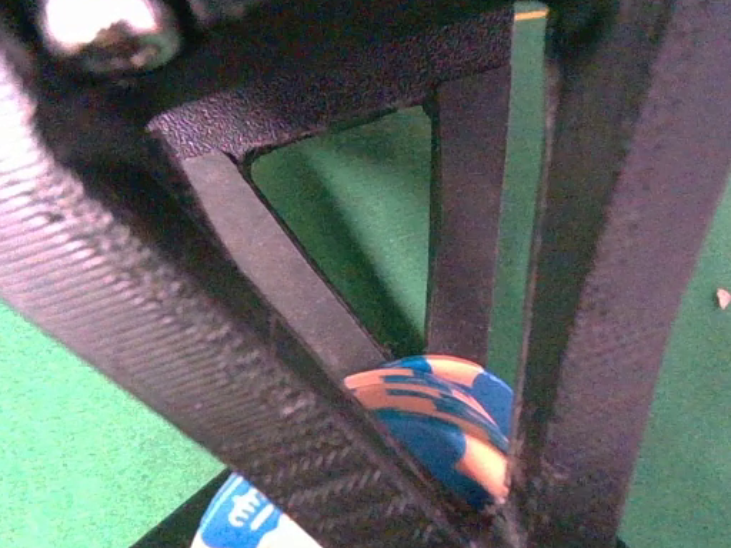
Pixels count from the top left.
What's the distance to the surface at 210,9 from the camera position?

The z-distance from the camera to the surface at 210,9 is 0.037 m.

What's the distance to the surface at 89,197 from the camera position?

The z-distance from the camera to the surface at 89,197 is 0.035 m.

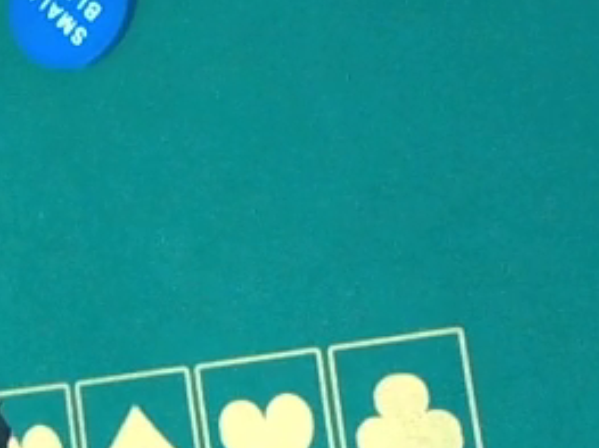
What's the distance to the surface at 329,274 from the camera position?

The z-distance from the camera to the surface at 329,274 is 0.281 m.

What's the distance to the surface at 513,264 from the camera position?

The z-distance from the camera to the surface at 513,264 is 0.258 m.

